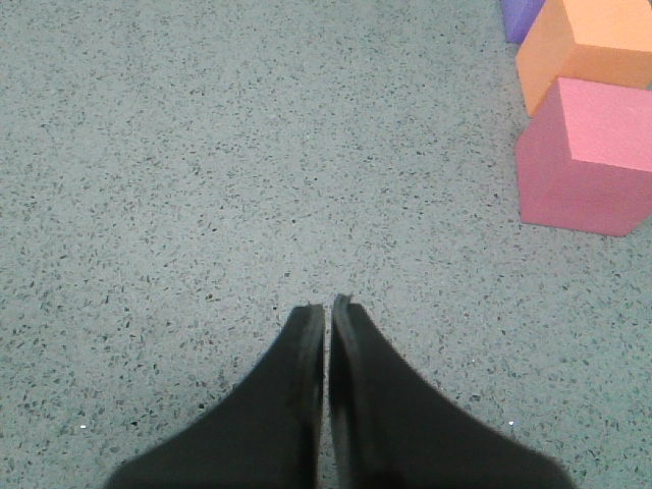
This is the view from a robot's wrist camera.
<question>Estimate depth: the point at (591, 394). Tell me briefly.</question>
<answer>Its depth is about 24.1 centimeters.</answer>
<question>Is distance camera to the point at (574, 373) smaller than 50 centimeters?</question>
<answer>Yep</answer>
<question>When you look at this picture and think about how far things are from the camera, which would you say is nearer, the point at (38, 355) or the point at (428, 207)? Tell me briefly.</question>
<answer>I'd say the point at (38, 355).</answer>
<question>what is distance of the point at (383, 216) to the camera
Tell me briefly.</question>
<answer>Looks like 28.6 centimeters.</answer>
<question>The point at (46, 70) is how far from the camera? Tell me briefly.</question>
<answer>32.5 centimeters.</answer>
